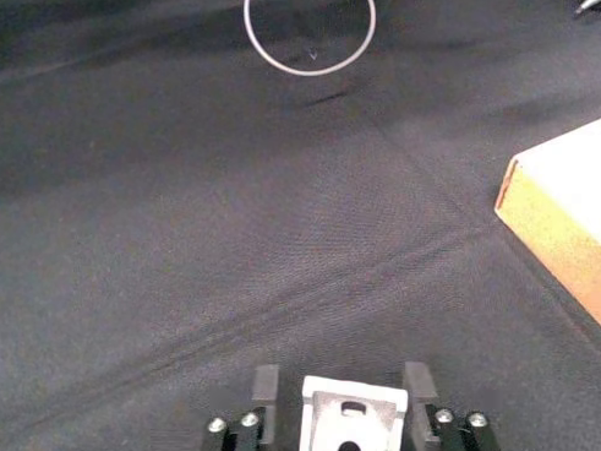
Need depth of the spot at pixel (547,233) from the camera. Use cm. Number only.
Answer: 22.4
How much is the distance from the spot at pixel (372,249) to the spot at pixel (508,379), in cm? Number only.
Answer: 8.5
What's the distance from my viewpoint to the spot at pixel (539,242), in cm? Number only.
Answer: 23.2
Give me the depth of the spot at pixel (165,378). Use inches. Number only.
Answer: 8.3
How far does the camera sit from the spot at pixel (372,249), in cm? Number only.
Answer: 24.7
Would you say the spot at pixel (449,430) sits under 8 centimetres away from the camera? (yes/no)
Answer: no
